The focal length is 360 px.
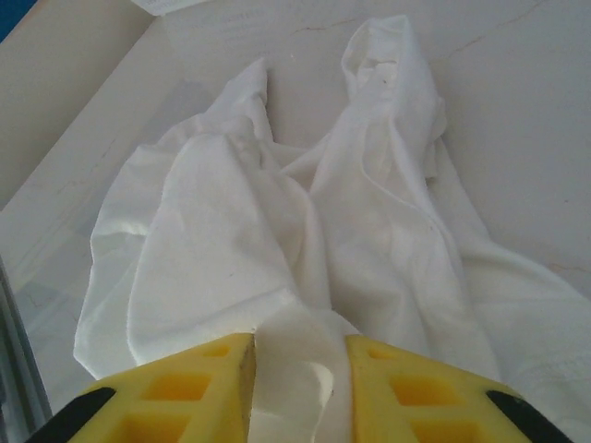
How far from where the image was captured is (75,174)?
0.49 metres

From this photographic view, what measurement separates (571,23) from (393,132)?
142 millimetres

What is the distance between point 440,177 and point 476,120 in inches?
1.69

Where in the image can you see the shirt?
(277, 231)

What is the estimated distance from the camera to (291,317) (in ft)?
0.28

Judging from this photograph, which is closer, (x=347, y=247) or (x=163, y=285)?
(x=163, y=285)

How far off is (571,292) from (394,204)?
2.82 inches

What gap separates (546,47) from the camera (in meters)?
0.21

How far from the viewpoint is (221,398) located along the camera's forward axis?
6.2 cm

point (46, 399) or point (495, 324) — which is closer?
point (495, 324)

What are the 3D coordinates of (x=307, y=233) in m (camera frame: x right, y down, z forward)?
(0.006, 0.005, 0.150)

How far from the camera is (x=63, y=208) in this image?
1.519 ft

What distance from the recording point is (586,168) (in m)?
0.17

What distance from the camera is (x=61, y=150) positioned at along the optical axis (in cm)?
56.7

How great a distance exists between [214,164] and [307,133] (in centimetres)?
15.7

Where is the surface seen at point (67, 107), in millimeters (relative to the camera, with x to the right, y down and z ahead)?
(-400, -202, 637)

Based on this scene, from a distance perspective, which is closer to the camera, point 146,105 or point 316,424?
point 316,424

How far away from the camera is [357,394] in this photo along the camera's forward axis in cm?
7.1
